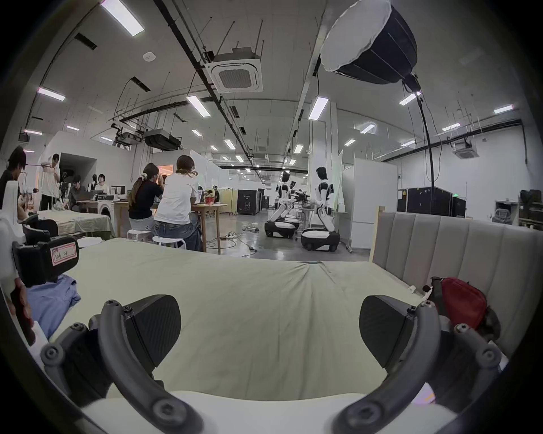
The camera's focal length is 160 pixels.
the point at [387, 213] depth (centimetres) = 81
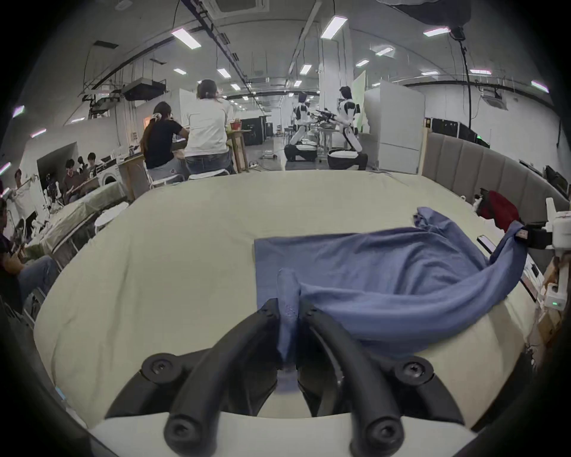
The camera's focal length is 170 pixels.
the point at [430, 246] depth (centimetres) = 33
